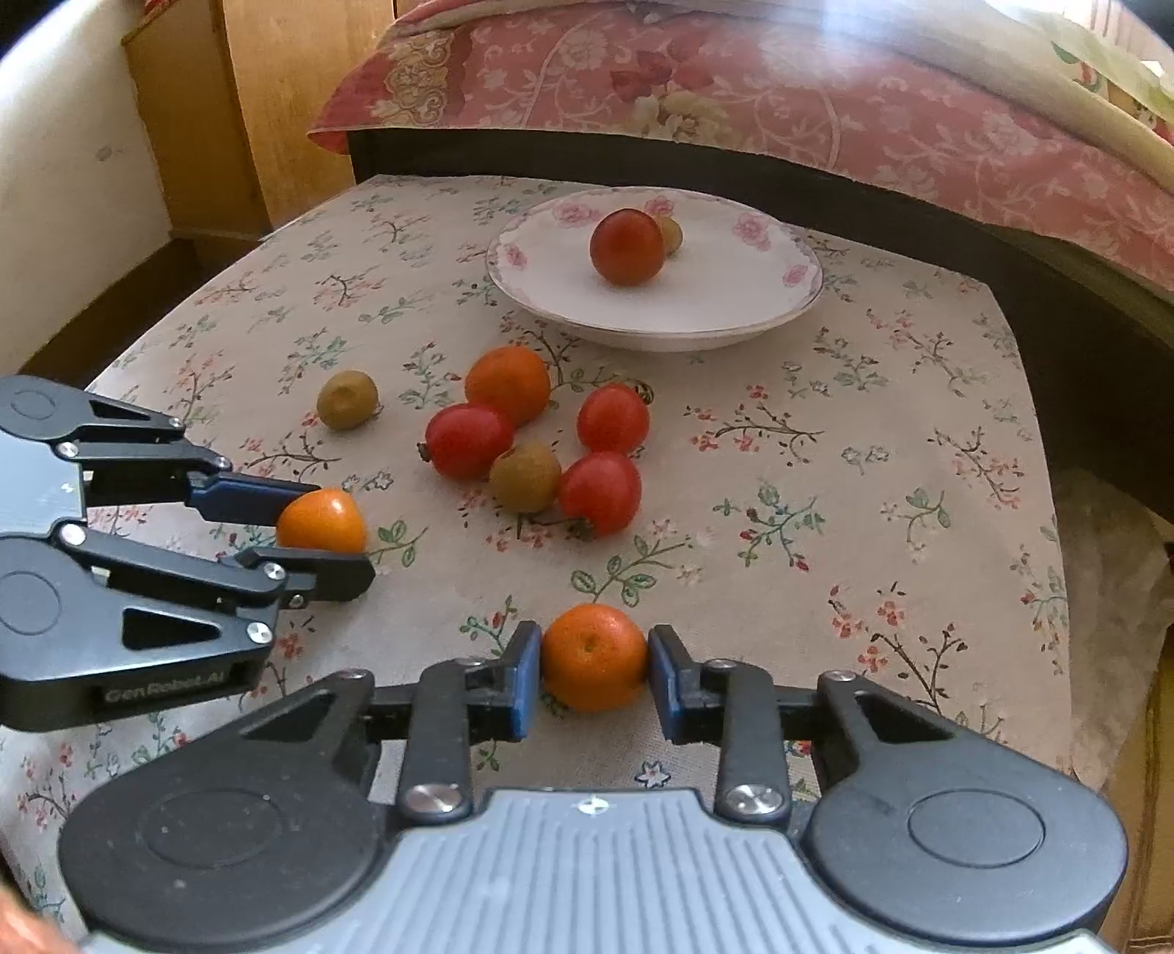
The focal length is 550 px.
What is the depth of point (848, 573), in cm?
18.6
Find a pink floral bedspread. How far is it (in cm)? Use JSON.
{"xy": [850, 107], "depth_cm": 27.1}
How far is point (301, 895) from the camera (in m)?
0.037
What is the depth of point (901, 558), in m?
0.188
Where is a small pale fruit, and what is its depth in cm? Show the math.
Pixel: (523, 478)
Edge pixels: (495, 495), (558, 464)
Size in pixels = √((558 − 495)² + (495 − 464)²) = 70 px
Actual size ≈ 2.6 cm
Distance = focal length × actual size / size in pixels = 550 × 2.6 / 70 = 20.4 cm
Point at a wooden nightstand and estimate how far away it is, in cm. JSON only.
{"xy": [230, 147], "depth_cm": 58.6}
